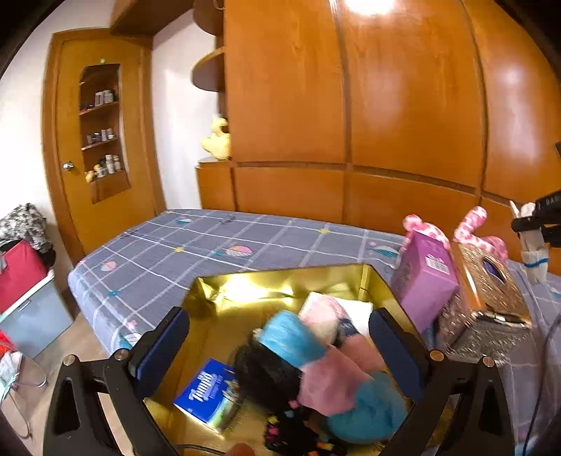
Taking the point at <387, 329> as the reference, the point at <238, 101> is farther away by 490 millimeters.
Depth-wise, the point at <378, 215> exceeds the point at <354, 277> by 219 millimeters.
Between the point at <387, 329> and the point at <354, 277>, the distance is 253 millimeters.
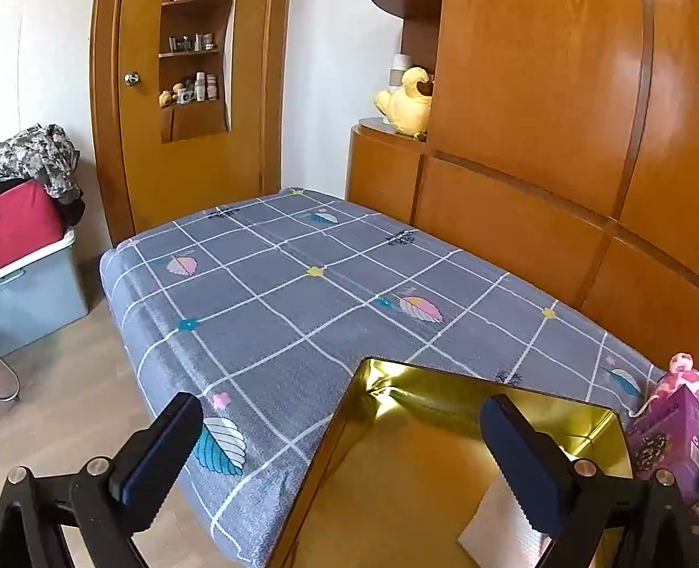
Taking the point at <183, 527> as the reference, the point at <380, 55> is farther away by 606 millimeters.
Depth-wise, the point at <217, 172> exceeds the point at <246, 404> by 1350 millimeters.
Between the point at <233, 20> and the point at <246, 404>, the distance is 1810 millimeters.
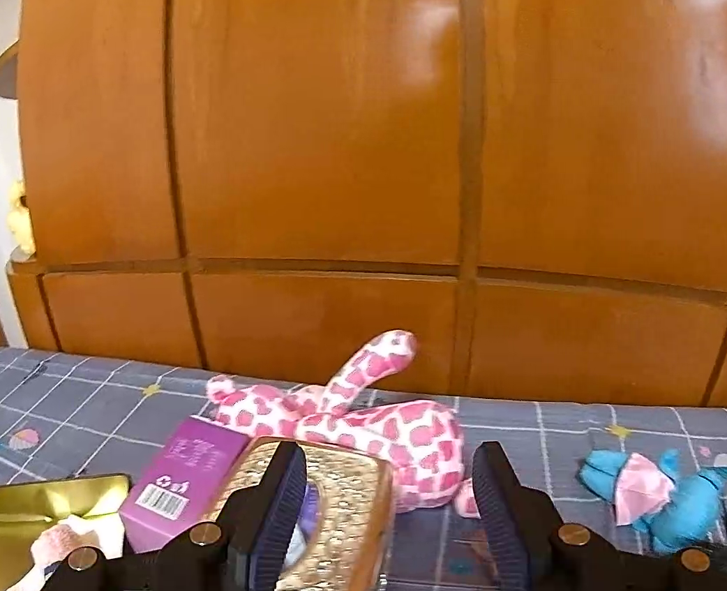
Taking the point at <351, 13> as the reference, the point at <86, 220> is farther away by 178 millimeters.
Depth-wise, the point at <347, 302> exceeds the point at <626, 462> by 215 millimeters.
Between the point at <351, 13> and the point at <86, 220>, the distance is 506 millimeters.
